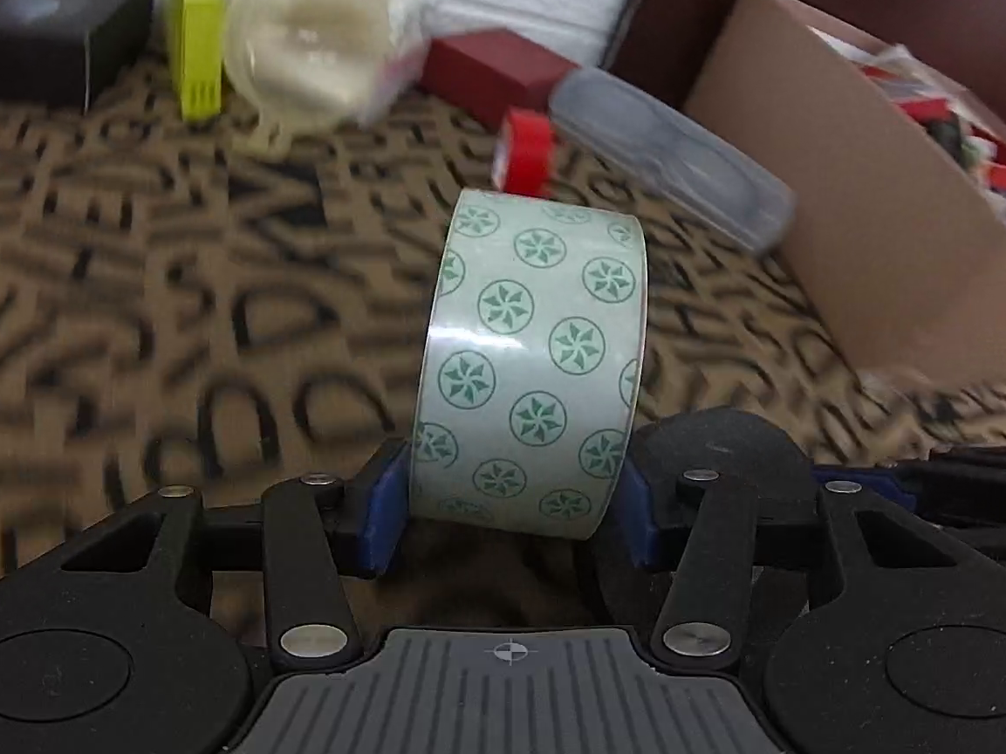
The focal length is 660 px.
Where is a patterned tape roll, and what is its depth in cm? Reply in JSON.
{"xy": [536, 358], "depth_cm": 12.3}
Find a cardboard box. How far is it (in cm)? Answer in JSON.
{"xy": [906, 227], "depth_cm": 28.0}
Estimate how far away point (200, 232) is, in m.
0.240
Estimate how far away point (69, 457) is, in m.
0.159
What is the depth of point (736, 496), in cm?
9.3
